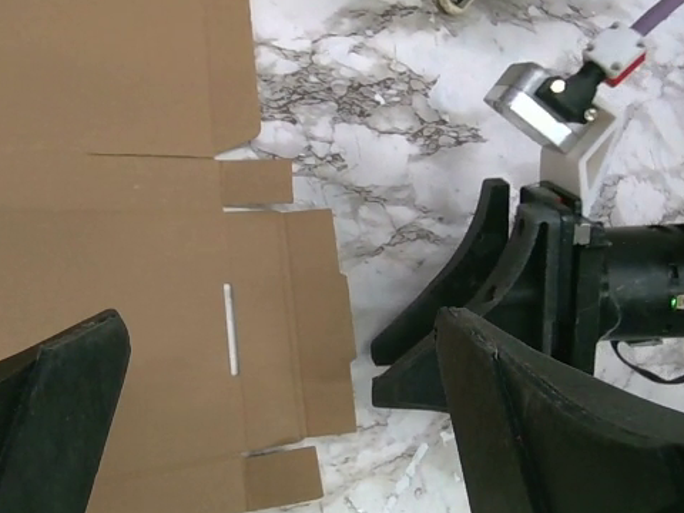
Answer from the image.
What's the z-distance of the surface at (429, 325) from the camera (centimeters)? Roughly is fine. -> 32 centimeters
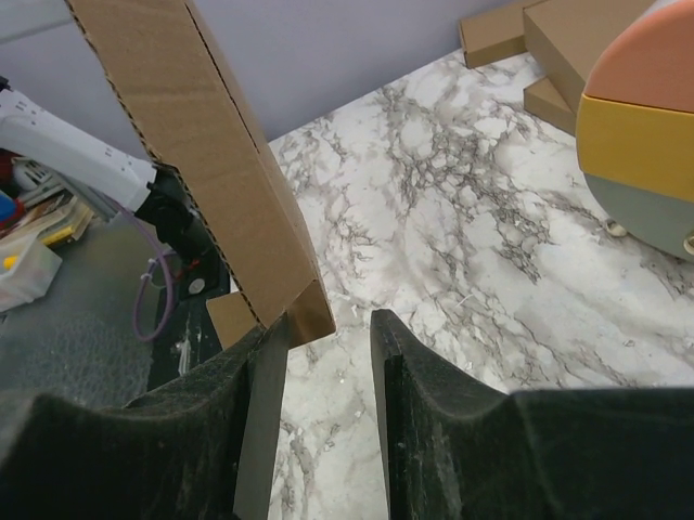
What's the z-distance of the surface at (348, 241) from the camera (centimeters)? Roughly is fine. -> 61 centimeters
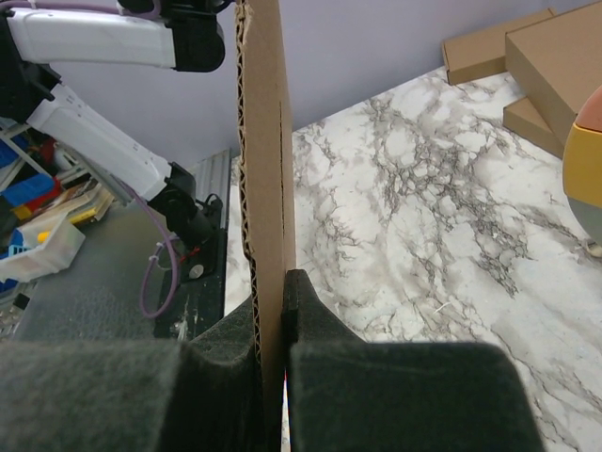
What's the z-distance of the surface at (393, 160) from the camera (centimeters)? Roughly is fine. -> 65 centimeters
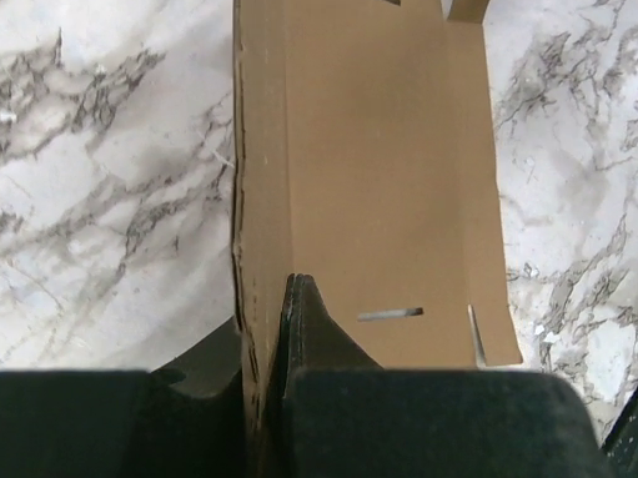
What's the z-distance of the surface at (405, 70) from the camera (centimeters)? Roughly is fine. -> 30 centimeters
